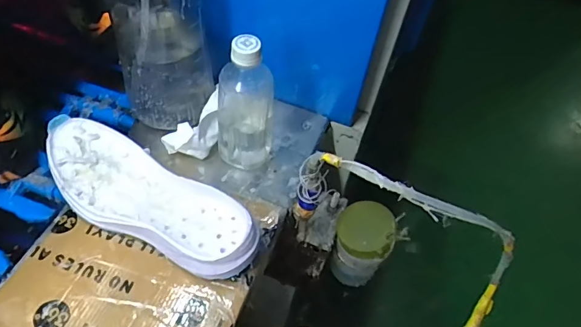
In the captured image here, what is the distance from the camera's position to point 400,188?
369mm

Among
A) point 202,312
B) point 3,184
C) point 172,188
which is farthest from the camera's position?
point 3,184

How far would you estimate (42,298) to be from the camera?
0.432 m

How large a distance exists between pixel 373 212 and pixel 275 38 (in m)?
0.263

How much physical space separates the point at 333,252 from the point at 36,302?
1.206 feet

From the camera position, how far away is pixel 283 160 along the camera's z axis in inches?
22.55

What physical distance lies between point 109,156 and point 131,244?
11.6 centimetres

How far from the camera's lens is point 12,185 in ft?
1.803

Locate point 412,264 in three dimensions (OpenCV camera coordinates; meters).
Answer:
(0.385, 0.319, 1.388)

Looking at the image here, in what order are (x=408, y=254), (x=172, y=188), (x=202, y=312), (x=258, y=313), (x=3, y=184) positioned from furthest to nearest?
(x=408, y=254) > (x=258, y=313) > (x=3, y=184) > (x=172, y=188) > (x=202, y=312)

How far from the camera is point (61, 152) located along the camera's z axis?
49.5 centimetres

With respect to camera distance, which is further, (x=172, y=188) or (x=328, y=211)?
(x=328, y=211)

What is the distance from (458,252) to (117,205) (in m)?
1.120

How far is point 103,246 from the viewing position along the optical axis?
18.56 inches

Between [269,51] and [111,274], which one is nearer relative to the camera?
[111,274]

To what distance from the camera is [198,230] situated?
0.473m

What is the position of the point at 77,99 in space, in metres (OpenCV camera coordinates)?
(-0.327, -0.098, 0.651)

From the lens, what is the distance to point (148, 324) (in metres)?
0.427

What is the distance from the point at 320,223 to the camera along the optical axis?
0.597 m

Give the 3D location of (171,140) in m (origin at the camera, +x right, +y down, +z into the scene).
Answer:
(-0.153, -0.029, 0.550)

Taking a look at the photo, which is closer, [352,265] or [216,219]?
[216,219]

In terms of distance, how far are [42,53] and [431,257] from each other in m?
1.191

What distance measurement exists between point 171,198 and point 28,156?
229mm
